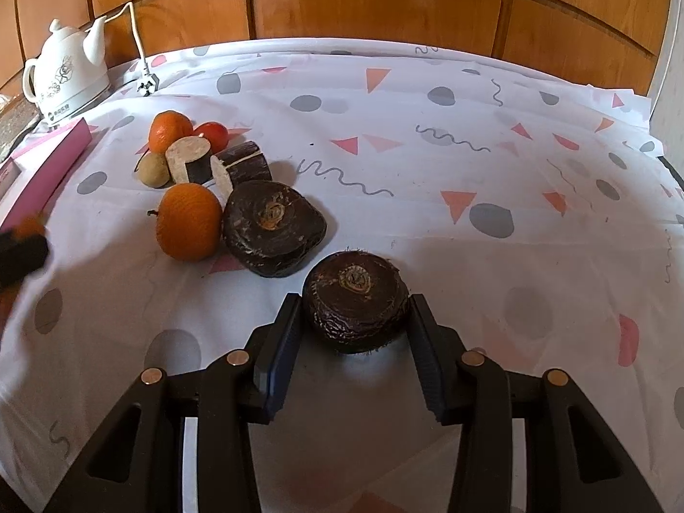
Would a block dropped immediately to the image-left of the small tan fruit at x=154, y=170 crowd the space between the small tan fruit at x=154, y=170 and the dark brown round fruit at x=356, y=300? No.
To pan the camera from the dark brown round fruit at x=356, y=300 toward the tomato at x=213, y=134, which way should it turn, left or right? Left.
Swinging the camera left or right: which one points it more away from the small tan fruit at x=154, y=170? Right.
